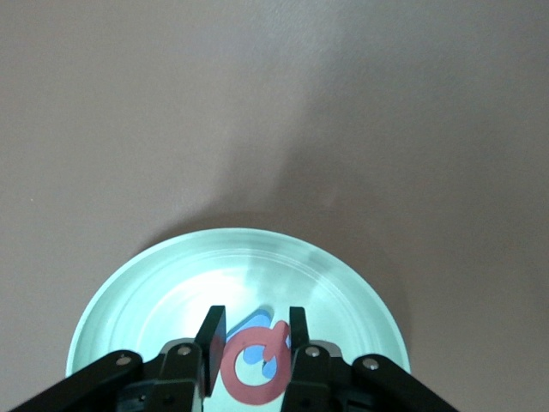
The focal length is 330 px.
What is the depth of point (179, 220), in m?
0.205
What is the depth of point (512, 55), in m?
0.192
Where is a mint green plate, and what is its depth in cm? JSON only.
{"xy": [155, 302], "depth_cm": 20.5}
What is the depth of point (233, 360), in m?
0.147
